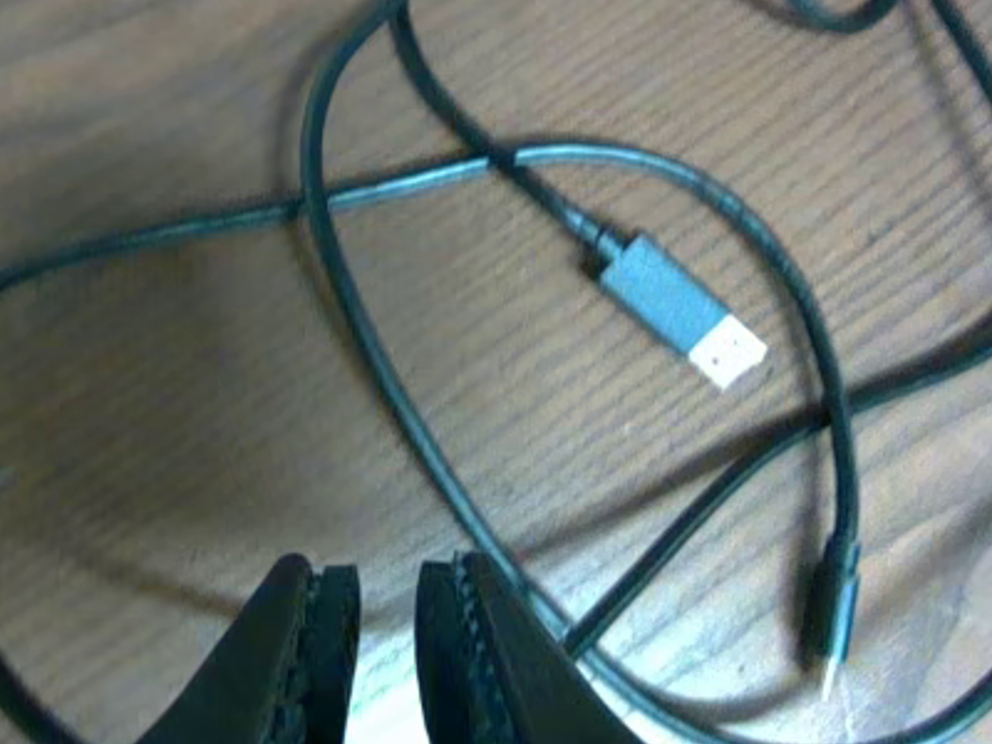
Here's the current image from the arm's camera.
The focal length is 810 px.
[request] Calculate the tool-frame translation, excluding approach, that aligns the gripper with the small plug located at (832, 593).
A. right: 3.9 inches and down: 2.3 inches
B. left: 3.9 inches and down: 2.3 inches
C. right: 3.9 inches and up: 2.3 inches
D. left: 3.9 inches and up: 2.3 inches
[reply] A.
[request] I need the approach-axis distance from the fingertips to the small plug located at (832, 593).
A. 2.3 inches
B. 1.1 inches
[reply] A.
